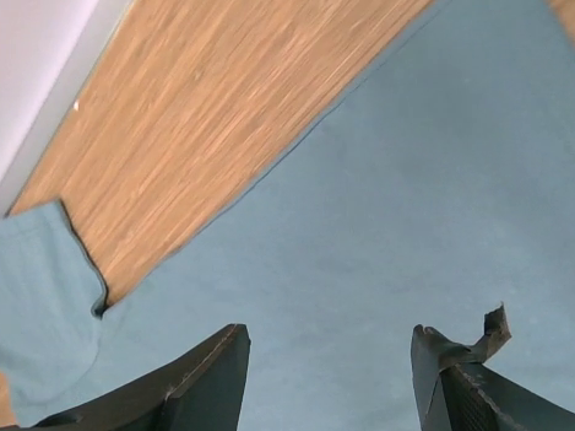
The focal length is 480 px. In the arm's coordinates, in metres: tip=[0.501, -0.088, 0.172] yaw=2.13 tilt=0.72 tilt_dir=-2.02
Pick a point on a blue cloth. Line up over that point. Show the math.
Blue cloth: pixel (472, 177)
Going straight down, the gripper lands at: (443, 240)
Offset right in the picture ≈ 0.014 m
Offset up in the picture ≈ 0.037 m
Picture right, in the arm's axes = (cos(yaw), sin(yaw)) = (cos(2.13), sin(2.13)) = (-0.531, 0.848)
Picture up, in the arm's axes = (-sin(yaw), cos(yaw)) = (-0.848, -0.531)
Move = offset right × picture right + offset up × picture up = 0.014 × (-0.531, 0.848) + 0.037 × (-0.848, -0.531) = (-0.039, -0.008) m
Target = tip + move = (0.501, -0.088) + (-0.039, -0.008) = (0.462, -0.096) m
Length of the move = √((-0.039)² + (-0.008)²) = 0.040 m
Lined up before moving (within 0.02 m)? 0.040 ≥ 0.02, so no
